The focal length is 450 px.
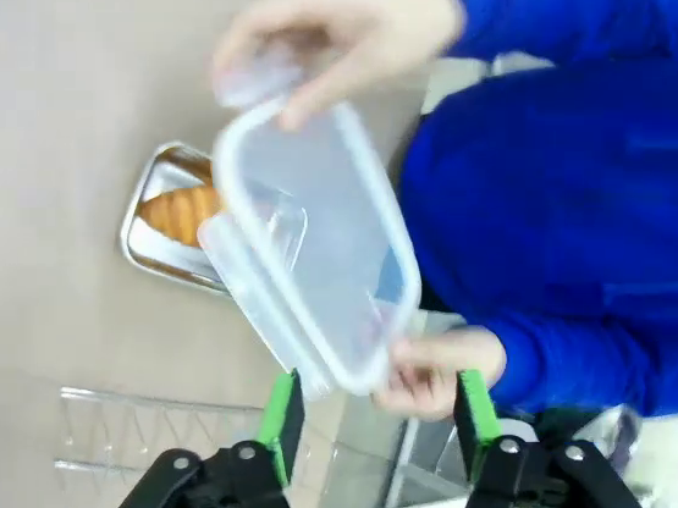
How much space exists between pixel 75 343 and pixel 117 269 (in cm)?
9.0

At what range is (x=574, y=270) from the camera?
41.8cm

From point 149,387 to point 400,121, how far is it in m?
0.45

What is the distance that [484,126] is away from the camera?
48.7 cm

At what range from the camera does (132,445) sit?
1.366 ft

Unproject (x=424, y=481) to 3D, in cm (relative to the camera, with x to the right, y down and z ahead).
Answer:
(37.3, 99.2, 174.8)

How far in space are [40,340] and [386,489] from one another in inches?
64.62

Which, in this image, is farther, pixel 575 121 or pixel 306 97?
pixel 575 121

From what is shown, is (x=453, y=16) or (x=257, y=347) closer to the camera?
(x=453, y=16)

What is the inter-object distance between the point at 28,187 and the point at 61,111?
84 millimetres

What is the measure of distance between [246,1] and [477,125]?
313mm

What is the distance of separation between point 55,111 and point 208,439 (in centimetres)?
39.0

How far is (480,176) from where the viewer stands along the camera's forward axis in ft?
1.61

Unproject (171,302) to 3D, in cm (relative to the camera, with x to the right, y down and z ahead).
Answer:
(-17.5, 5.0, 44.3)

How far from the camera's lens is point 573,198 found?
1.347 feet

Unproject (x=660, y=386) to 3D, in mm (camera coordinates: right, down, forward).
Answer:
(338, 138, 369)

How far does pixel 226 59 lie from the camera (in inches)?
10.14

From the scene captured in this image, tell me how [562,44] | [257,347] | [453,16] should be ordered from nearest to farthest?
[453,16], [562,44], [257,347]

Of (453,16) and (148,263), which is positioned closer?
(453,16)

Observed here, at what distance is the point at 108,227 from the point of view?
40.9cm

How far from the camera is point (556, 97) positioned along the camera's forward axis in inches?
16.37

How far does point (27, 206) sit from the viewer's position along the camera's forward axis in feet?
1.20

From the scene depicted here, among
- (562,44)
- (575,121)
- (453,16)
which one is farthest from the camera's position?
(575,121)
